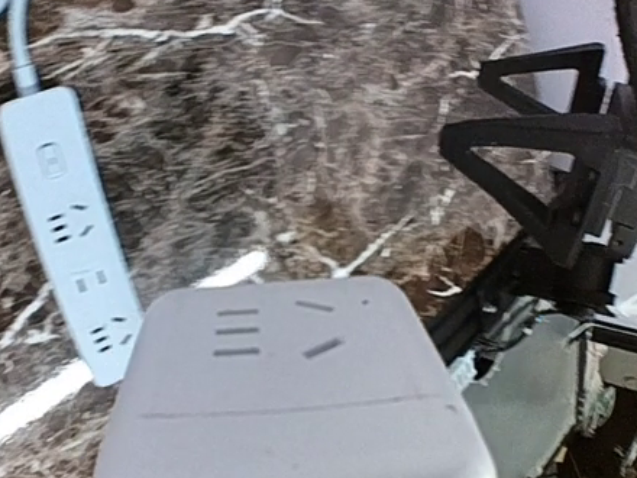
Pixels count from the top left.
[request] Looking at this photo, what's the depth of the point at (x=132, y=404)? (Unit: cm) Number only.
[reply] 6.7
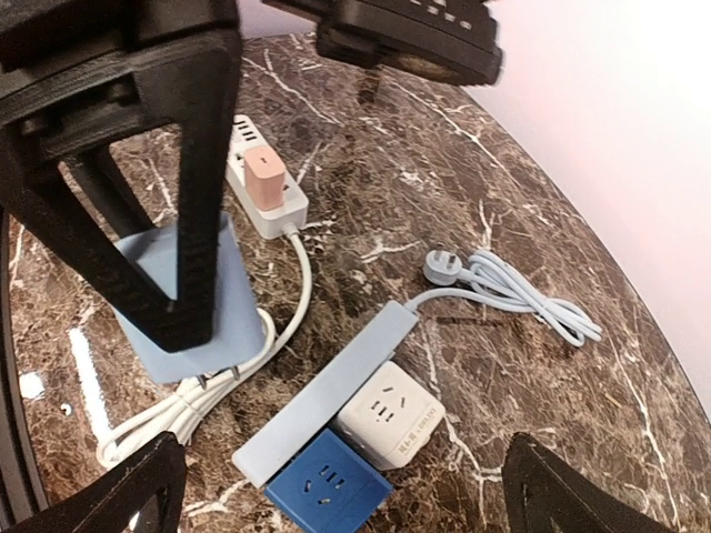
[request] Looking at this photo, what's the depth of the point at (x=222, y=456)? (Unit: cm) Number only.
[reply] 25.1
